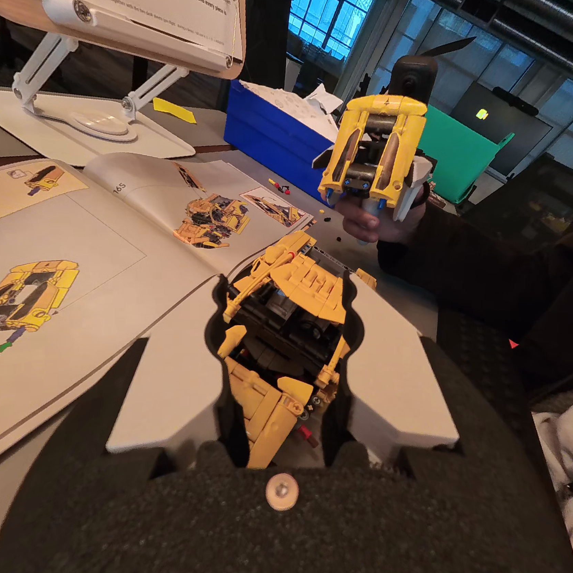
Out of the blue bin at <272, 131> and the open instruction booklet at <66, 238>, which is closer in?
the open instruction booklet

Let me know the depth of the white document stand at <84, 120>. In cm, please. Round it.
37 centimeters

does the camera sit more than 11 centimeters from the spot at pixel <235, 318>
yes

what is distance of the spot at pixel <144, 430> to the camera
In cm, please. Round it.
6 centimeters

